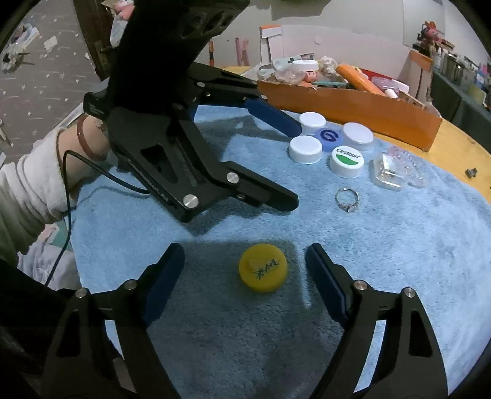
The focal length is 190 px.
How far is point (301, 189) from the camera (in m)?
0.148
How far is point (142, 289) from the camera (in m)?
0.067
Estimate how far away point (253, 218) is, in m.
0.140
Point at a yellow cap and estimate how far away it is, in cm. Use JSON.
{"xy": [263, 272], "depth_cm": 10.3}
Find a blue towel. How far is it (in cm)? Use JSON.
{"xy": [399, 261], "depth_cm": 9.4}
